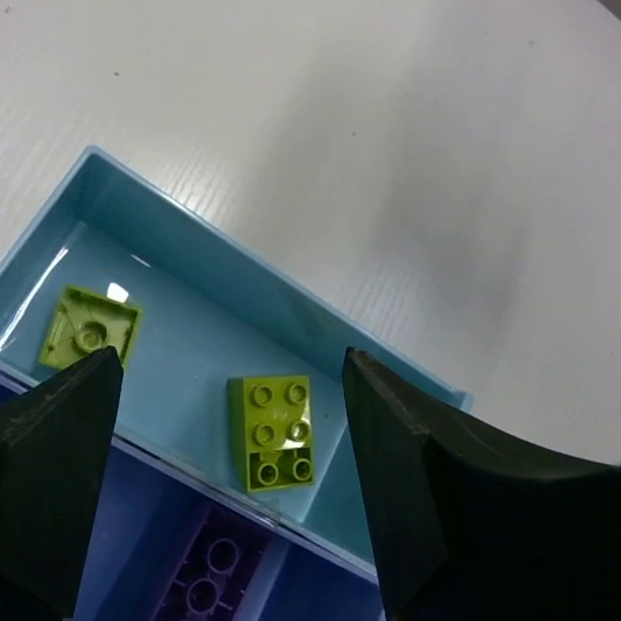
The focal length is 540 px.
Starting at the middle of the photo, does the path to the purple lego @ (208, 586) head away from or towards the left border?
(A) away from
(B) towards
(B) towards
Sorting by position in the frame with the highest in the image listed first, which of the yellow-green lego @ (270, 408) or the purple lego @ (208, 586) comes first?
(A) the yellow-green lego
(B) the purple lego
(A) the yellow-green lego
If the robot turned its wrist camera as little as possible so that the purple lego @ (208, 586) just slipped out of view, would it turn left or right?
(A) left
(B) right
(B) right
